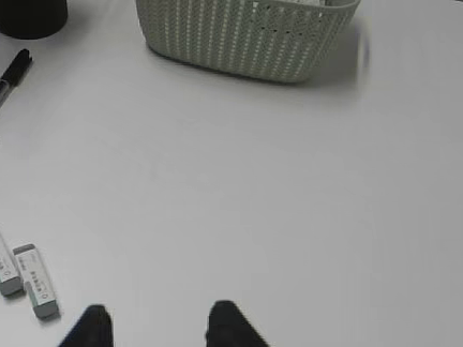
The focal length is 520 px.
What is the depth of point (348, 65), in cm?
52.5
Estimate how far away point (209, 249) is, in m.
0.395
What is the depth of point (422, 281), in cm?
39.0
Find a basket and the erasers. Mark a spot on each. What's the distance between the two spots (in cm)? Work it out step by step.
Basket: at (247, 31), depth ≈ 45.8 cm
Erasers: at (13, 272), depth ≈ 36.3 cm
Gap across the image ≈ 26.7 cm
Depth gap = 45.8 - 36.3 = 9.5 cm
Straight-line distance = √(gap across the image² + depth gap²) = √(26.7² + 9.5²) = 28.3 cm
